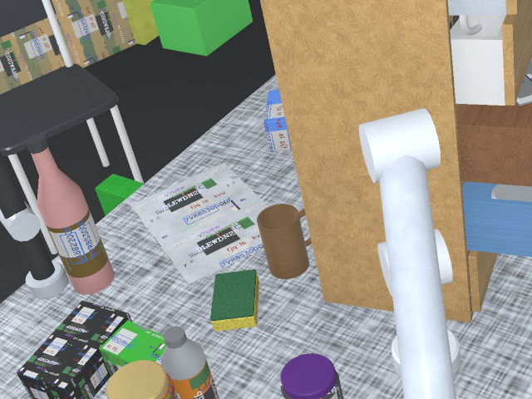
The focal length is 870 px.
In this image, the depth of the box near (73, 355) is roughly 1.3 metres.
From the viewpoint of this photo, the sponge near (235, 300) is 1.4 metres away.
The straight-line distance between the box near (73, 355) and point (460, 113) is 0.7 metres.
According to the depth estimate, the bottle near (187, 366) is 1.2 metres from the camera.
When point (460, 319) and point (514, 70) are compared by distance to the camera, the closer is point (514, 70).
